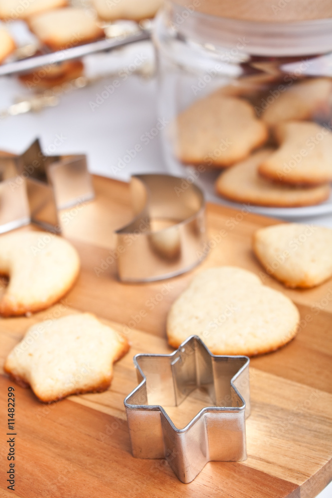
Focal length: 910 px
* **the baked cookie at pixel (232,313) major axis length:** 55 mm
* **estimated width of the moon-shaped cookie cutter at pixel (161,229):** 35 mm
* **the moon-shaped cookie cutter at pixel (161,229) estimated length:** 51 mm
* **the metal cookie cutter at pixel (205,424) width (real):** 45 mm
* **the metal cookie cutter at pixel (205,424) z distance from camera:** 338 mm
